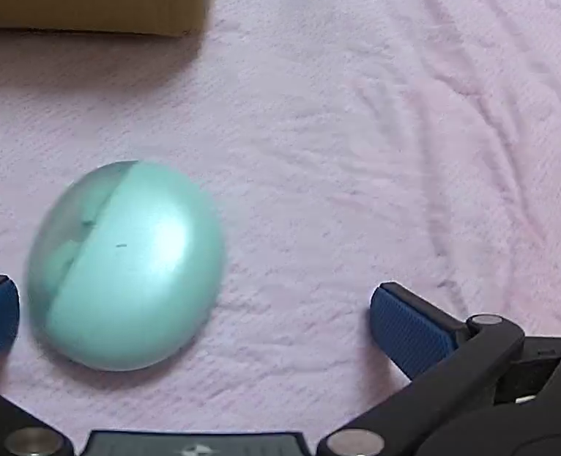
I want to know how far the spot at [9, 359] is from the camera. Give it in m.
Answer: 0.137m
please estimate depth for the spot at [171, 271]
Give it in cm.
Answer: 12.4cm
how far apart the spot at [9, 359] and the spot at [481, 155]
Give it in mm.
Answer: 167mm
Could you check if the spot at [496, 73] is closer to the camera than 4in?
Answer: no
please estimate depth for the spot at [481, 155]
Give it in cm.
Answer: 18.5cm
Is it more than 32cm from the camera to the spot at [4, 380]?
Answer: no
